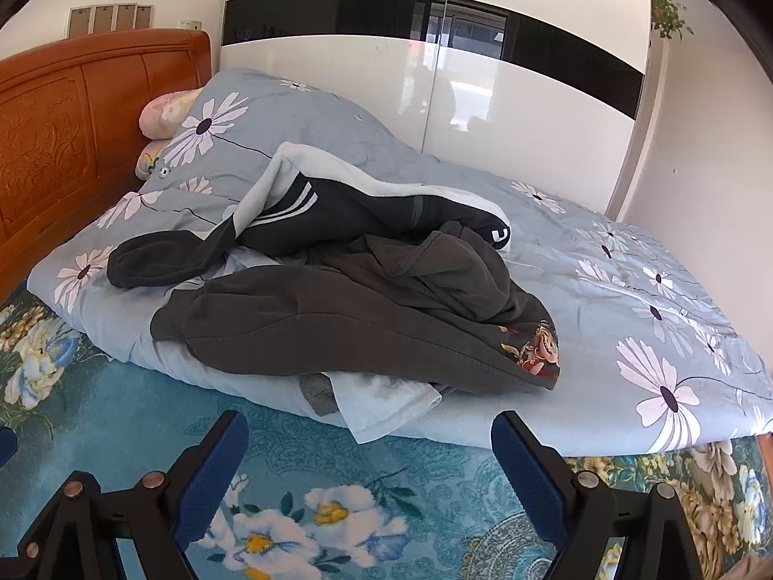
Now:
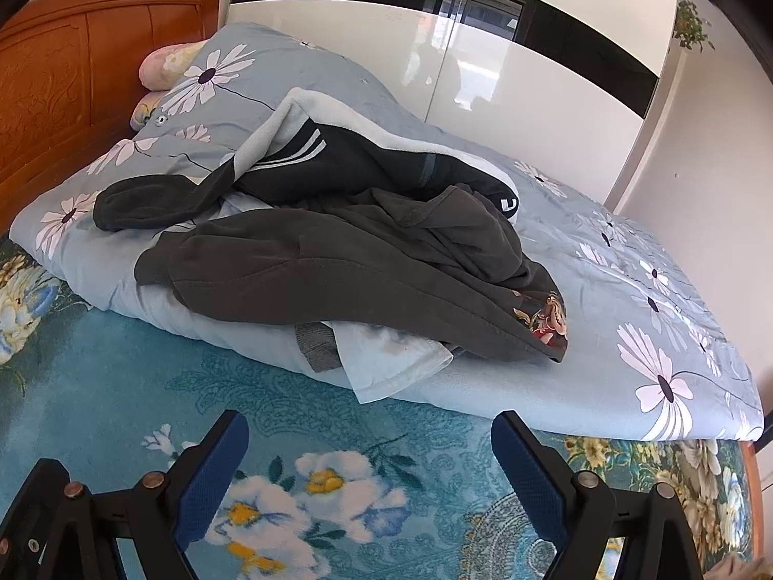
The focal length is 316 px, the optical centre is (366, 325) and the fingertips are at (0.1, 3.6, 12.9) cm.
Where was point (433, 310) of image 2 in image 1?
[422, 355]
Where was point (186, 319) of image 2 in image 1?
[200, 371]
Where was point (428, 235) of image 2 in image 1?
[415, 282]
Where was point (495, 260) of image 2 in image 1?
[480, 300]
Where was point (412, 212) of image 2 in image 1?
[398, 264]
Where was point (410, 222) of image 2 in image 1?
[396, 273]
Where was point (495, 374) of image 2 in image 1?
[487, 407]
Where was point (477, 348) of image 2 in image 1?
[467, 386]
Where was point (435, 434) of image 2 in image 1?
[433, 466]
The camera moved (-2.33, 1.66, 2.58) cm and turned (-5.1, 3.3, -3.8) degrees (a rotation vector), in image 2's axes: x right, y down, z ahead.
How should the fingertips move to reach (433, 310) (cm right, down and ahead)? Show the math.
Match in image 1: (422, 355)
Lens distortion: small
Corrected for the turn = (422, 355) rotated by (5.1, -3.3, 3.8) degrees = (402, 330)
Parallax in x = 402 - 433 = -31 px
Pixels from centre = 402 - 366 = 36 px
Depth = (focal length * move right - pixels from centre * move ahead) / parallax = (316 * (-2.33) - 36 * 2.58) / (-31) = (-736.28 - 92.88) / (-31) = -829.16 / (-31) = 26.7 cm
Right of the camera = (x - centre x) * depth / focal length = (433 - 366) * 26.7 / 316 = 5.7 cm
Down from the camera = (y - centre y) * depth / focal length = (310 - 325) * 26.7 / 316 = -1.3 cm
From the fingertips = (right, down, depth) - fingertips = (5.7, -1.3, 26.7) - (0.1, 3.6, 12.9) = (5.6, -4.9, 13.8) cm
Between the fingers? no
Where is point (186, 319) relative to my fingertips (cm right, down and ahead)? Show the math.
Match in image 1: (200, 371)
Lens distortion: too large to triangulate
Depth ≈ 27.5 cm
Right of the camera ≈ -17.8 cm
Down from the camera ≈ -0.6 cm
From the fingertips = (right, down, depth) - fingertips = (-17.8, -0.6, 27.5) - (0.1, 3.6, 12.9) = (-17.9, -4.2, 14.6) cm
Between the fingers? no
